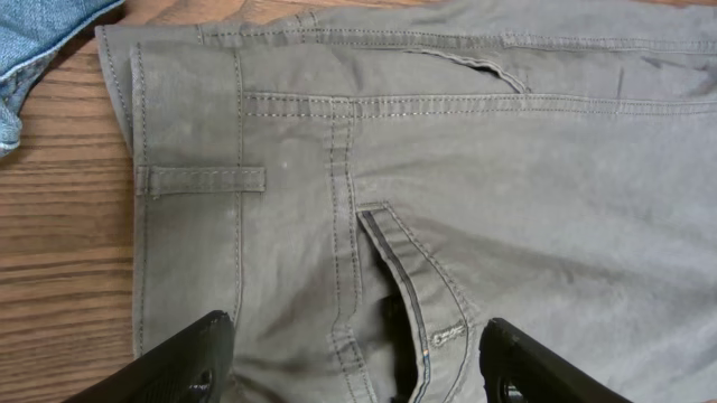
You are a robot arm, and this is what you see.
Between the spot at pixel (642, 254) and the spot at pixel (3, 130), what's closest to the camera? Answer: The spot at pixel (3, 130).
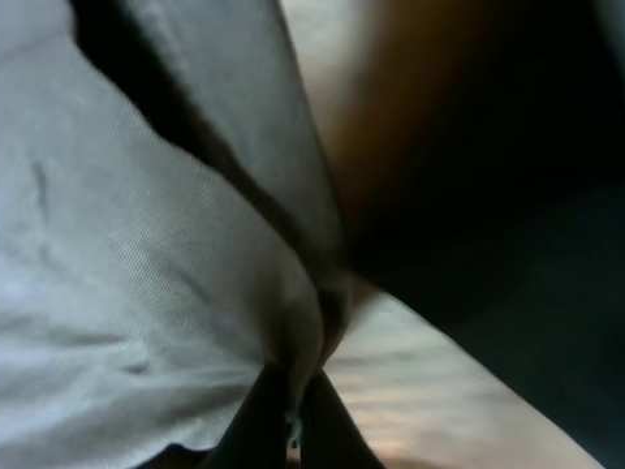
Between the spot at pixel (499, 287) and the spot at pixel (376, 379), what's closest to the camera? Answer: The spot at pixel (499, 287).
